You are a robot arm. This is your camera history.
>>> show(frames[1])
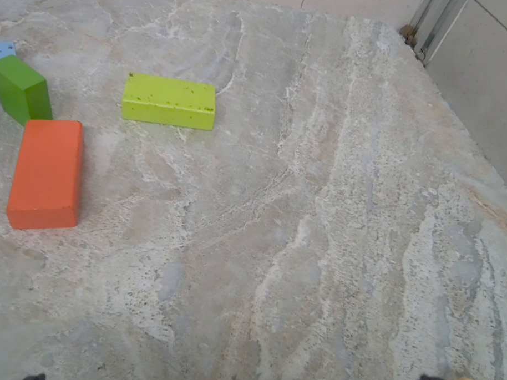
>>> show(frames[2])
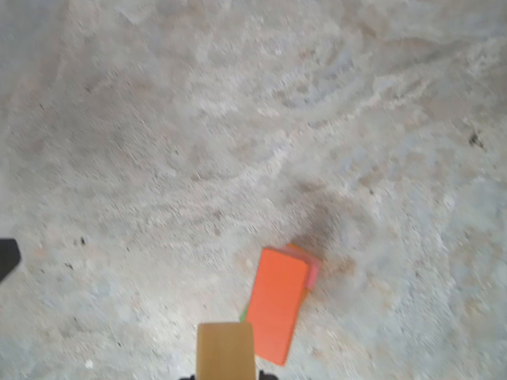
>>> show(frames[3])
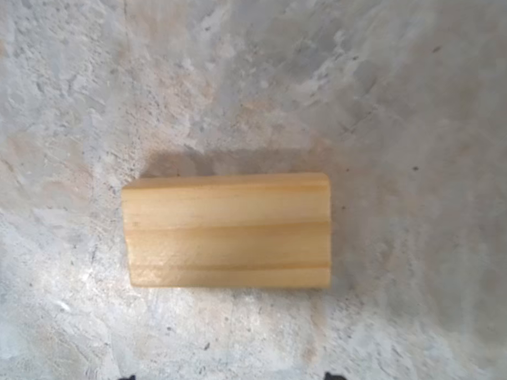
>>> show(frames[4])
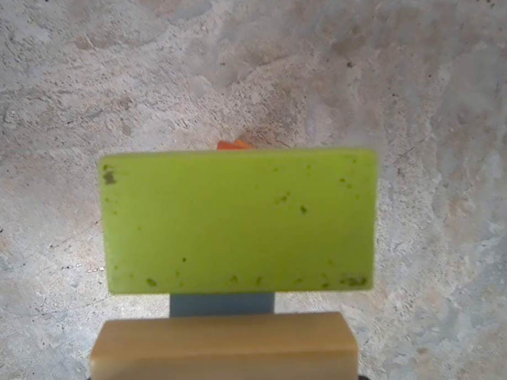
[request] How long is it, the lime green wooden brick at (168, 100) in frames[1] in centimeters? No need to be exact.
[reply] ~6 cm
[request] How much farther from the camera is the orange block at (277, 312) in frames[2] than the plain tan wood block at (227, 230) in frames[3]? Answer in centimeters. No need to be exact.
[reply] 12 cm
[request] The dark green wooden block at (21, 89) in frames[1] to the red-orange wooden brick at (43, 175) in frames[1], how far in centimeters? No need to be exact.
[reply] ~5 cm
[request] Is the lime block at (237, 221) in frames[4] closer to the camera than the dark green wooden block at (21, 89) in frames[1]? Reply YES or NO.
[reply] YES
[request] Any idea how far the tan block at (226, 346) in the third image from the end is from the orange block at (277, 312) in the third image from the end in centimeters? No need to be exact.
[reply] ~14 cm
